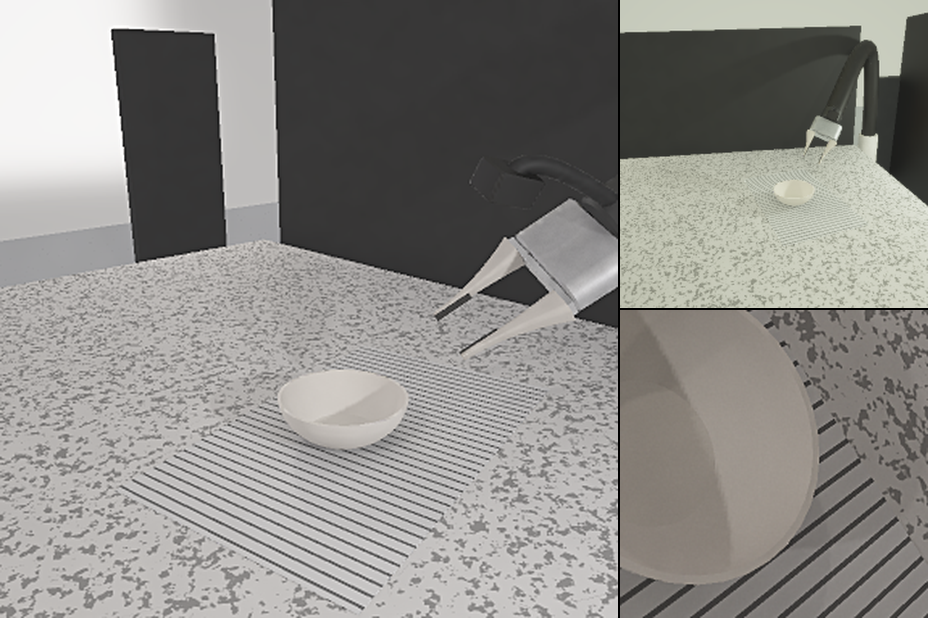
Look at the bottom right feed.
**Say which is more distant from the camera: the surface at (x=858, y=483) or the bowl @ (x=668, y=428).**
surface at (x=858, y=483)

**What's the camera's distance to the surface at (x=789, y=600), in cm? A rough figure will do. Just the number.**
27

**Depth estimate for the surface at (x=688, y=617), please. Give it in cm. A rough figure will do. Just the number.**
24

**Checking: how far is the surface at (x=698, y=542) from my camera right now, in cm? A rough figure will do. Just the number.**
23

